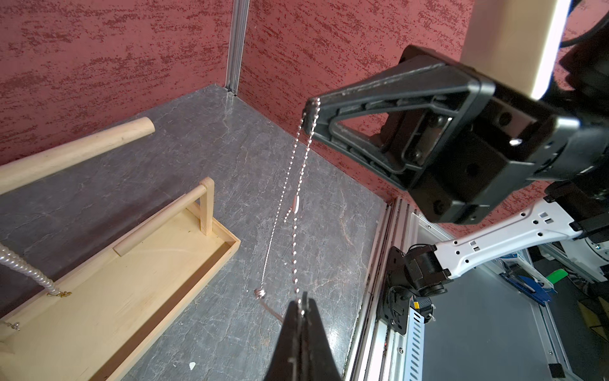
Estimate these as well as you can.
How far is pixel x=140, y=134 from me, looking through this camera (m)? 0.25
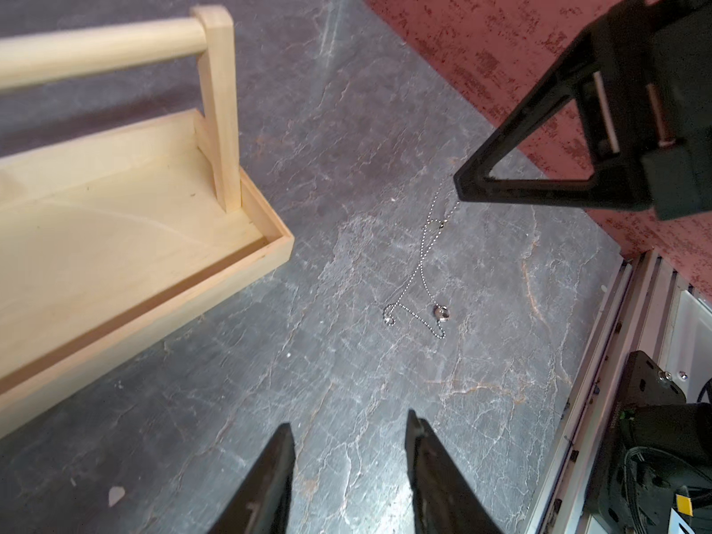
How far is pixel x=452, y=242 from me, looking through this camera (m)? 0.36
